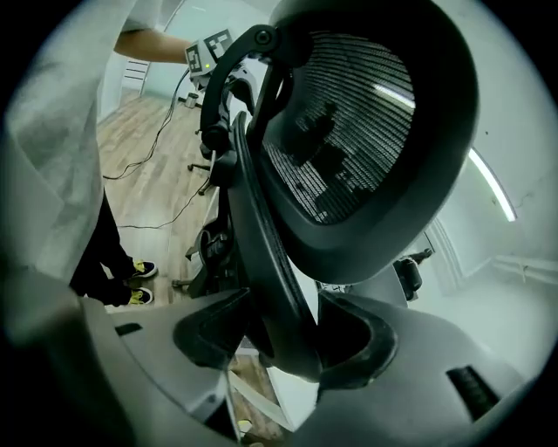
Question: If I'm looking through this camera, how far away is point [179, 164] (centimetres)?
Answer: Measured from the camera, point [179, 164] is 120.6 centimetres away.

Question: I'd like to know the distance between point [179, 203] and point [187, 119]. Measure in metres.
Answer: The real-world distance between point [179, 203] and point [187, 119] is approximately 1.973 metres.

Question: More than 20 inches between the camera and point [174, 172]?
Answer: yes

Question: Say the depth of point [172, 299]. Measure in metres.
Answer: In this image, the depth of point [172, 299] is roughly 0.659 metres.

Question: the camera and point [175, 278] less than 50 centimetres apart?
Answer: no

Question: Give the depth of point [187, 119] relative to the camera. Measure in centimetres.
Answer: From where the picture was taken, point [187, 119] is about 171.0 centimetres away.

